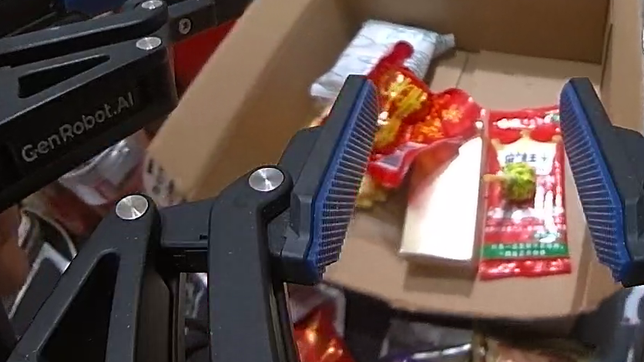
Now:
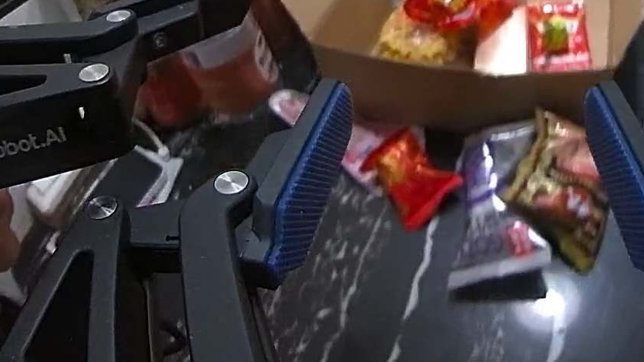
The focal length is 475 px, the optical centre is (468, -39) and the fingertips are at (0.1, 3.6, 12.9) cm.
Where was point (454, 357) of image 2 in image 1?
out of view
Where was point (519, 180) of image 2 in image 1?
out of view
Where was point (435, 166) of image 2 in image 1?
[353, 356]
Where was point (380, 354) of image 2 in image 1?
out of view
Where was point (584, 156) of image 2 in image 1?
out of view
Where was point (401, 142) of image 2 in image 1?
[311, 328]
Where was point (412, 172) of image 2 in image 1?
out of view
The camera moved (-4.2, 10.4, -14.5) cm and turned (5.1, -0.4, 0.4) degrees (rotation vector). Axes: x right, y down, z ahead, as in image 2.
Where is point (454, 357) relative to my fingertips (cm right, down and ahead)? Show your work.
Match in image 1: out of view, so can't triangulate
Estimated depth ≈ 21.3 cm
Right of the camera ≈ -0.8 cm
Down from the camera ≈ 24.0 cm
Offset = (right, down, depth) - fingertips = (-0.8, 24.0, 21.3) - (0.1, 3.6, 12.9) = (-0.9, 20.4, 8.4) cm
If I closed now, would that point be between the fingertips? no
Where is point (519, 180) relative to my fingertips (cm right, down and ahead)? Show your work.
Match in image 1: out of view, so can't triangulate
Estimated depth ≈ 27.2 cm
Right of the camera ≈ 3.2 cm
Down from the camera ≈ 13.6 cm
Offset = (right, down, depth) - fingertips = (3.2, 13.6, 27.2) - (0.1, 3.6, 12.9) = (3.1, 10.0, 14.3) cm
If I closed now, would that point be between the fingertips? no
